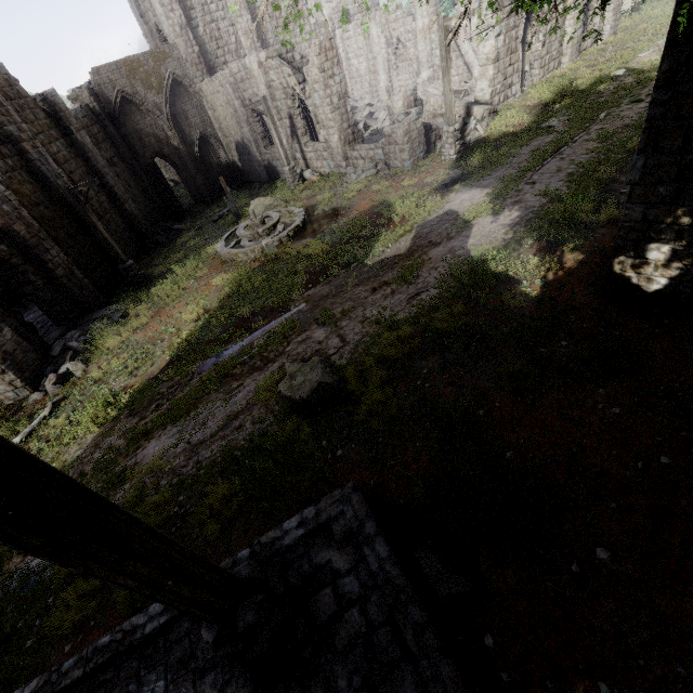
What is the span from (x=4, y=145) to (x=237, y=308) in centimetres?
1329

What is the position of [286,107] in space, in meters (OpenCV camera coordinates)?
(-3.56, -14.15, 20.53)

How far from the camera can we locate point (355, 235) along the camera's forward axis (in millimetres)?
12766

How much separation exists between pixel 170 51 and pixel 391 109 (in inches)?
667

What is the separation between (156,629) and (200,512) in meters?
1.98

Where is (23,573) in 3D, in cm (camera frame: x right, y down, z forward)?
(-609, 428, 653)

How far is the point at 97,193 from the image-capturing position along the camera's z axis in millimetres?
19969

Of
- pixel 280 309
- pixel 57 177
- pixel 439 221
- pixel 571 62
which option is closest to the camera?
pixel 280 309

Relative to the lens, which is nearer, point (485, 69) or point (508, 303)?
point (508, 303)

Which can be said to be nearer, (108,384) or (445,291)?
(445,291)

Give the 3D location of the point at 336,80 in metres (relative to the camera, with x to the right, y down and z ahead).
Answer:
(-0.51, -13.21, 17.22)

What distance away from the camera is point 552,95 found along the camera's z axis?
1695 centimetres

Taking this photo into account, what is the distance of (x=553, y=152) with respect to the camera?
501 inches

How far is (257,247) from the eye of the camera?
13.9 metres

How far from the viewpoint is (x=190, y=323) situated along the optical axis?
1190cm

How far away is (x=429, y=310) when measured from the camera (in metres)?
8.51

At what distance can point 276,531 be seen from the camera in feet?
16.0

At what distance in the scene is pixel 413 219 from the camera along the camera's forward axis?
40.1 feet

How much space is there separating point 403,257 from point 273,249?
5945 millimetres

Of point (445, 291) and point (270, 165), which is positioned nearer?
point (445, 291)

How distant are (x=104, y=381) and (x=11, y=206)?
28.9ft

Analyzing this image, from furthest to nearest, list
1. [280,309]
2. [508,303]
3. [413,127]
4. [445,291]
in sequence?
[413,127] → [280,309] → [445,291] → [508,303]

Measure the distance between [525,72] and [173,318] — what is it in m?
23.5
